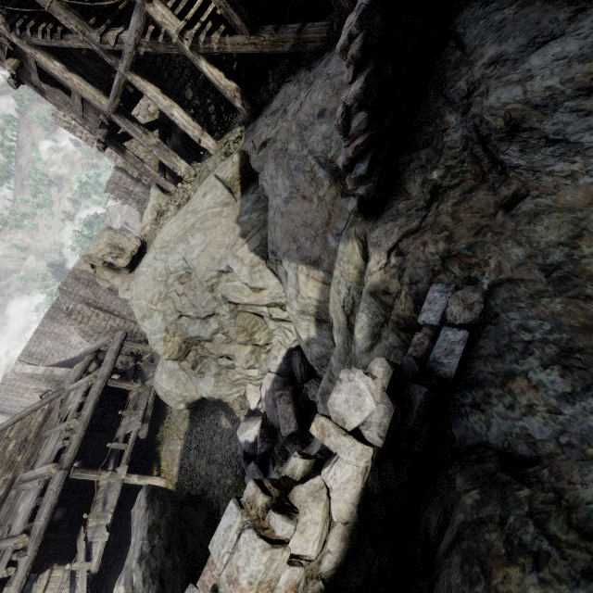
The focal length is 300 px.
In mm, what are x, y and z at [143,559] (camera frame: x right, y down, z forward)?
(-4135, 7084, 7996)

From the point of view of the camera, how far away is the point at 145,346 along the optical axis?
17359 mm

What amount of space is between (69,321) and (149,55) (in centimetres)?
1785

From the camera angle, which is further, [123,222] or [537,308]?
[123,222]

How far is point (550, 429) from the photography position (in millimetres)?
1093

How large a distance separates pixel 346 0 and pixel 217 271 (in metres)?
6.13

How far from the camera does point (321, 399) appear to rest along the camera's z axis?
273cm

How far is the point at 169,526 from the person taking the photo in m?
9.05

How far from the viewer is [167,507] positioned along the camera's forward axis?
9602mm

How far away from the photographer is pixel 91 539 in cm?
1221

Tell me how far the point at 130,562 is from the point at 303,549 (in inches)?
435

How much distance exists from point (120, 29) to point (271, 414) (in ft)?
34.4

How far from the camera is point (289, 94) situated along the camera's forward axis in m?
6.23

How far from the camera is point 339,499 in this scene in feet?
3.47

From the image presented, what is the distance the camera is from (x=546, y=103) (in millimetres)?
1654

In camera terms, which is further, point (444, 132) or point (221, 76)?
point (221, 76)

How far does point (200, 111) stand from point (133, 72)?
346cm

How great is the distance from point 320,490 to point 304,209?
4377 mm

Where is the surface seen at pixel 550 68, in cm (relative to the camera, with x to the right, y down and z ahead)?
(148, -133, 172)

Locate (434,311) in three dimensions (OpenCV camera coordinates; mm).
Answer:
(714, 79, 1539)

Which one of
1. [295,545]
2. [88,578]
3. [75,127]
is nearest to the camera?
[295,545]

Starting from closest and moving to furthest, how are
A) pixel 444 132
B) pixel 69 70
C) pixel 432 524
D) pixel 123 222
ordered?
pixel 432 524 → pixel 444 132 → pixel 69 70 → pixel 123 222

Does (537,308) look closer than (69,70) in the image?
Yes
